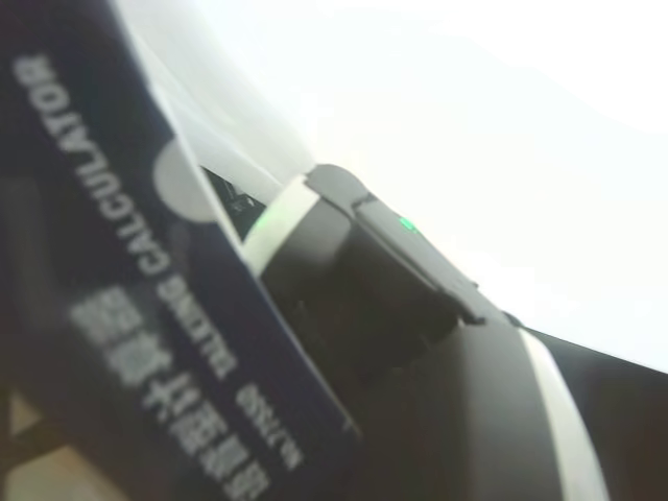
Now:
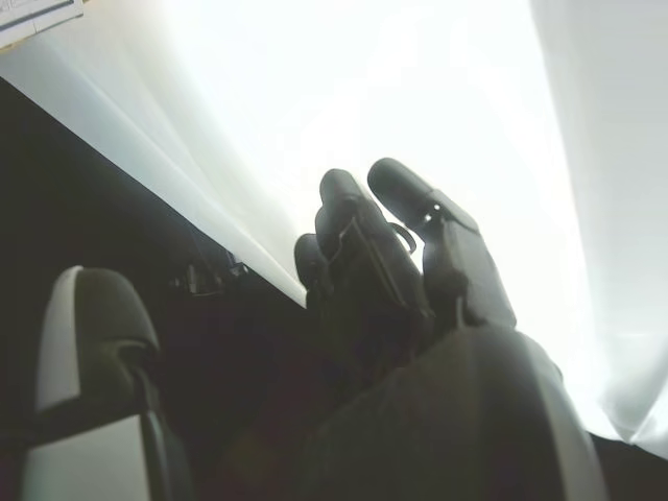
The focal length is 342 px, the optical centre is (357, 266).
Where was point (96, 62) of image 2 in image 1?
out of view
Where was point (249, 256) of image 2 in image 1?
[253, 185]
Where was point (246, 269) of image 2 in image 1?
[251, 202]
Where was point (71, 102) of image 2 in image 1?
out of view
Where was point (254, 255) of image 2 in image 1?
[258, 184]
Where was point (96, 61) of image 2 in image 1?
out of view
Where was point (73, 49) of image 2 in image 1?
out of view
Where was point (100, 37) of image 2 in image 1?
out of view
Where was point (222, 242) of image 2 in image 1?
[216, 169]
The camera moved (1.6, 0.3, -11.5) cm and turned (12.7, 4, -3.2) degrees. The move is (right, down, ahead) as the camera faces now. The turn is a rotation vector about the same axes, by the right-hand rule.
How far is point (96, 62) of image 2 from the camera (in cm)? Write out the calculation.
Match in image 1: out of view, so can't triangulate
Estimated depth: about 37.6 cm
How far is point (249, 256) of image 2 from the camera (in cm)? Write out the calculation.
Match in image 1: (253, 185)
Lens distortion: small
With the camera's turn undone = (253, 185) rotated by (-12.7, -4, 3.2) degrees = (232, 255)
Disparity in x = 232 - 249 = -17 px
Pixels from centre = 232 - 357 = -125 px
Depth = (focal length * move right - pixels from centre * move ahead) / disparity = (342 * 1.6 - (-125) * (-11.5)) / (-17) = (547.2 - 1437.5) / (-17) = -890.3 / (-17) = 52.4 cm
